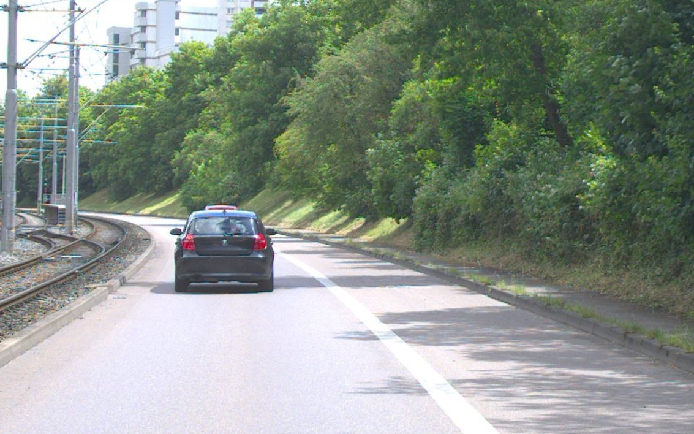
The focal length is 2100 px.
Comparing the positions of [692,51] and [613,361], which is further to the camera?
[692,51]

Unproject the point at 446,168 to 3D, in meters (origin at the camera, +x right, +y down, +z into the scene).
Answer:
(3.07, -1.47, 64.42)

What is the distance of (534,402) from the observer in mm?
16448

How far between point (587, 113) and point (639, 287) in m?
9.03

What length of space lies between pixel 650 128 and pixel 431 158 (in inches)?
1430

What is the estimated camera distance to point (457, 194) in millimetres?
55317

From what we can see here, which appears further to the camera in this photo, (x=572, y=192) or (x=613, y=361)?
(x=572, y=192)

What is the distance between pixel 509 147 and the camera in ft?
159

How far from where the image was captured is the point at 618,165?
33623 mm

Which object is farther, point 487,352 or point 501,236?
point 501,236

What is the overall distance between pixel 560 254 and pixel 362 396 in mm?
24304

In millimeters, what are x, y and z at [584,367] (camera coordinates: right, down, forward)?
(2284, 1435, 20151)

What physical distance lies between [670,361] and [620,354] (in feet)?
2.89

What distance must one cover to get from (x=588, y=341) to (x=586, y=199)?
45.4 feet

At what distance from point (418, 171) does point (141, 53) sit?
40.9 feet

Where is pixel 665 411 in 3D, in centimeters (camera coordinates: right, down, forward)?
(241, 146, 1588)

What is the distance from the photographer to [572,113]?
4391 centimetres

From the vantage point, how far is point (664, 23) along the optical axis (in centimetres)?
2807

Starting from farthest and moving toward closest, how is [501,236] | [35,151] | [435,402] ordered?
1. [35,151]
2. [501,236]
3. [435,402]

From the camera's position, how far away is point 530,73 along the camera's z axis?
45112mm

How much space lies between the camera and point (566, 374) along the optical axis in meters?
19.4

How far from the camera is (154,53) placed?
61866 millimetres

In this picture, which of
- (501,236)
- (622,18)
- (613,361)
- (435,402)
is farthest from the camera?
(501,236)
